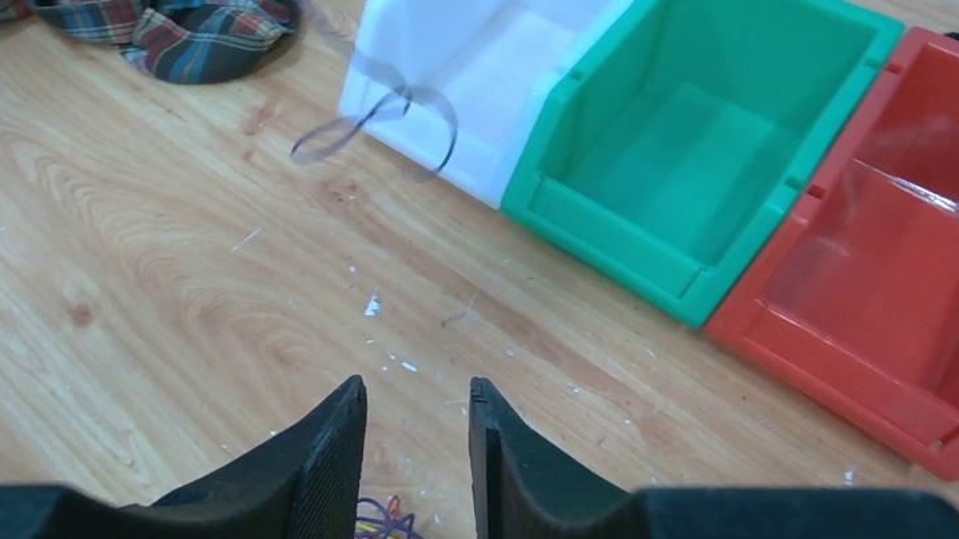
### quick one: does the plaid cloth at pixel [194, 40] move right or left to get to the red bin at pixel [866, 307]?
Right

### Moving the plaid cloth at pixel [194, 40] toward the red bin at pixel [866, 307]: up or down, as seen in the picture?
Down

